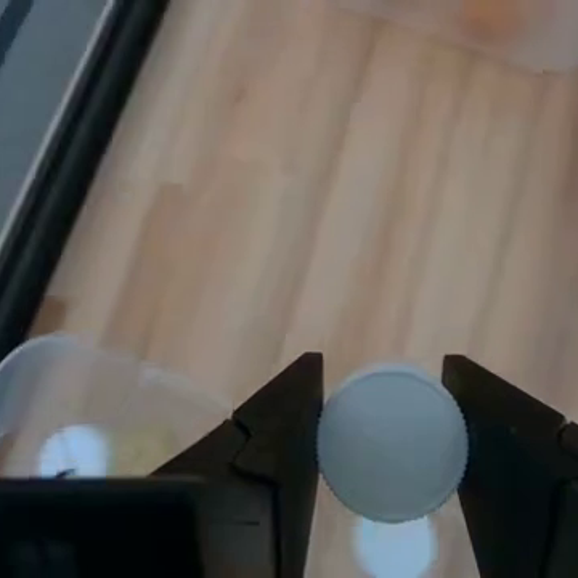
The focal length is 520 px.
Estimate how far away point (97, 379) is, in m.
0.257
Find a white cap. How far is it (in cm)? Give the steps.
Pixel: (392, 442)
Endpoints: (392, 365), (392, 522)
Apparent size = 522 - 365 = 157 px
Physical size: about 2.7 cm
Distance = focal length * physical size / apparent size = 520 * 2.7 / 157 = 8.9 cm
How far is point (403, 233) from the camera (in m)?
0.263
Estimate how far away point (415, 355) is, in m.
0.249
